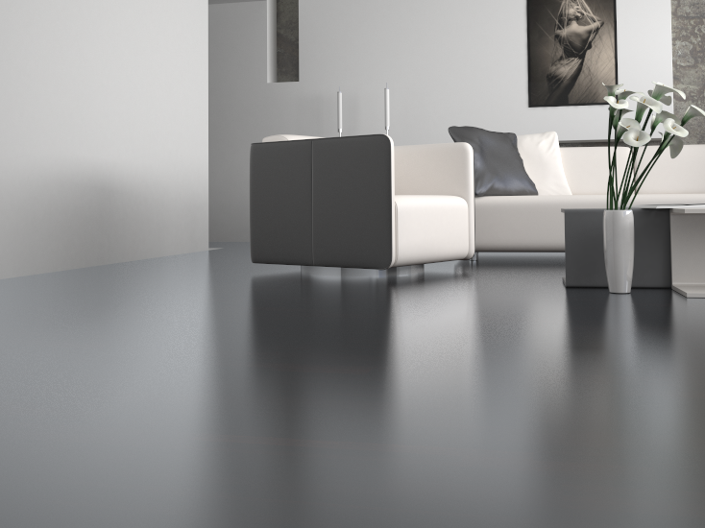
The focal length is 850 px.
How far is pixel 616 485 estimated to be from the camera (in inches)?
41.8

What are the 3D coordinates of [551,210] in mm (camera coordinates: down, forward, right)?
(-309, 4880, 1150)

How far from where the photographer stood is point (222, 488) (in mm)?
1064

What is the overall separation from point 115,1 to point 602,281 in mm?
3362

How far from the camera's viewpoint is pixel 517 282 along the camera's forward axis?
12.0 feet

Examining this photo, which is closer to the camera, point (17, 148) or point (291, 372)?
point (291, 372)

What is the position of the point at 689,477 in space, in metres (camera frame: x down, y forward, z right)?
(0.26, 1.09, 0.42)

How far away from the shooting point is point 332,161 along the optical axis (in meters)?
3.95

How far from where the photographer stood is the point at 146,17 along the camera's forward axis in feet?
17.7

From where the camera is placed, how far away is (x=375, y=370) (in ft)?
5.85

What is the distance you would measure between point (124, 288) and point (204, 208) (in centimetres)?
289

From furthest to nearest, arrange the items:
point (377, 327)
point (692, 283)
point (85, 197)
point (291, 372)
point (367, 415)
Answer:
1. point (85, 197)
2. point (692, 283)
3. point (377, 327)
4. point (291, 372)
5. point (367, 415)

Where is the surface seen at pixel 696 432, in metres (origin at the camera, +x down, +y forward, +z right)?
(0.25, 1.29, 0.51)

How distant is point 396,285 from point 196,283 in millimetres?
886

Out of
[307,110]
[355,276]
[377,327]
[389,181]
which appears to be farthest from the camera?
[307,110]

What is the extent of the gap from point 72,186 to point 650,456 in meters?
4.02

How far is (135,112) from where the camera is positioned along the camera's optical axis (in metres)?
5.30

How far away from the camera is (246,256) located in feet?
18.5

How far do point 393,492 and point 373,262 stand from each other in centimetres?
282

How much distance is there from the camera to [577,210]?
340 cm

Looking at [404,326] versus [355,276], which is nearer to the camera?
[404,326]

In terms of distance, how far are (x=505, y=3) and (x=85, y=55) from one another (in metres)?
3.96

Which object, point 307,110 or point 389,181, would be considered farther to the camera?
point 307,110
